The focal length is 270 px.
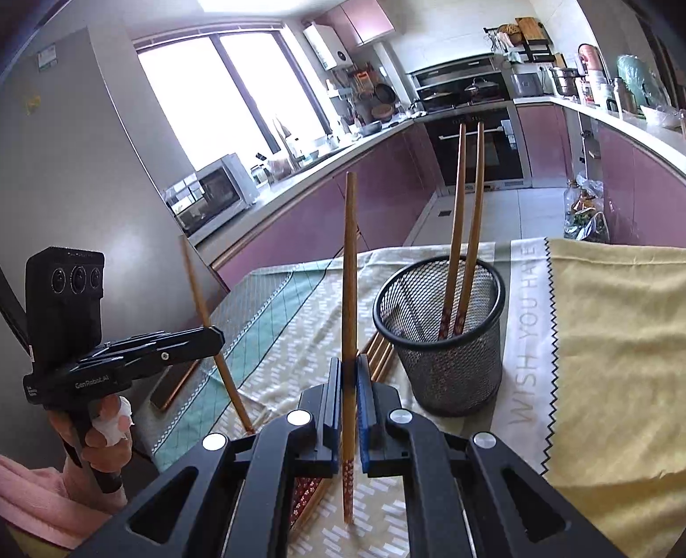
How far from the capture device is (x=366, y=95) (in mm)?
2453

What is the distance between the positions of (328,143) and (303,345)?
2111mm

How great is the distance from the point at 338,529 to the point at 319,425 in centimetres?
16.5

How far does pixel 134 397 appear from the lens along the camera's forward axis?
1.422 feet

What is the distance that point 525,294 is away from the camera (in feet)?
0.838

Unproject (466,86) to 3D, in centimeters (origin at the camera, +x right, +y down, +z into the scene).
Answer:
(112.9, -182.3, 187.7)

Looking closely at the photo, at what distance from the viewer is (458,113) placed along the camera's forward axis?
1880 mm

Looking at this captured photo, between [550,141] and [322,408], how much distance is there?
8.587 feet

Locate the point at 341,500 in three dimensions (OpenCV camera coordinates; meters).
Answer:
(-0.002, 0.181, 0.169)

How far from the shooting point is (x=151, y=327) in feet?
1.858

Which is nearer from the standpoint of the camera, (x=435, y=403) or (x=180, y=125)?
(x=435, y=403)

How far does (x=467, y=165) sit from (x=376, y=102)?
3.991 feet

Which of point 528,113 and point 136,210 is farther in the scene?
point 528,113

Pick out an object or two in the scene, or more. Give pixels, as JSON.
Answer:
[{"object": "black mesh cup", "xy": [446, 342]}, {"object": "yellow cloth", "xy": [609, 346]}]

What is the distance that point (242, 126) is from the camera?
1.650 m

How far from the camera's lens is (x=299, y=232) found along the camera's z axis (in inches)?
43.63

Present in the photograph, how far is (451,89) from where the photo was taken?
6.541 ft

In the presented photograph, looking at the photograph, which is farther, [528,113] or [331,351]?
[528,113]
